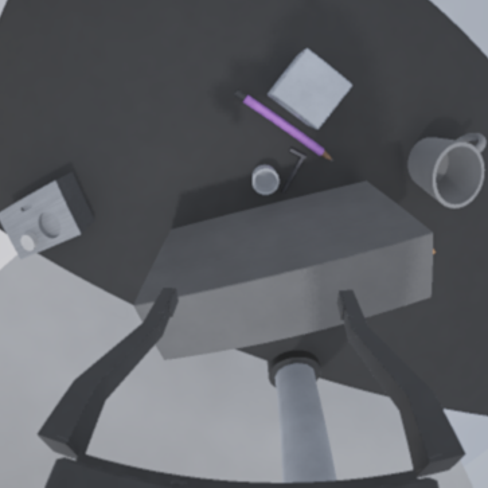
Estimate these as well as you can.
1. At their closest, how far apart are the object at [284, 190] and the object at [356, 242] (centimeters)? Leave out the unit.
0.9
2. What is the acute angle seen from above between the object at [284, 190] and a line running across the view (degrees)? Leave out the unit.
64
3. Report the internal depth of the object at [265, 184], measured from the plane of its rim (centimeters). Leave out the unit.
2.0
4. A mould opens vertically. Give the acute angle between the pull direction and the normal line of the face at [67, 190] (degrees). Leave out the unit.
89
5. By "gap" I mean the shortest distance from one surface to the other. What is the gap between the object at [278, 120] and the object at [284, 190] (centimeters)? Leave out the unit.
0.9
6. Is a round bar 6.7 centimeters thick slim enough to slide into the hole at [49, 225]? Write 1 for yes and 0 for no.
0
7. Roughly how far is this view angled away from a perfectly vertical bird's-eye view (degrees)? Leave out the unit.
26
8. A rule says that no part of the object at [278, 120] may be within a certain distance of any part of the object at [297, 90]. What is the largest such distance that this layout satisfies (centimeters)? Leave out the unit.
1.1
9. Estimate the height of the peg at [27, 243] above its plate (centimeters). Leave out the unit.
1.1
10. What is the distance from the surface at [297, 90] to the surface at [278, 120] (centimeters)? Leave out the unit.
6.2
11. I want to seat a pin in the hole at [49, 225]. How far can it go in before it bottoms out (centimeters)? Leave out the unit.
0.8
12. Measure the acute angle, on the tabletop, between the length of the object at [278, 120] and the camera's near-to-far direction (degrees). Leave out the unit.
57
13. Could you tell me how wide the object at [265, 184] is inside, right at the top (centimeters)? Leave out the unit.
2.6
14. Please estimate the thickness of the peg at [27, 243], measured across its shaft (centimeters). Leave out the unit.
2.3
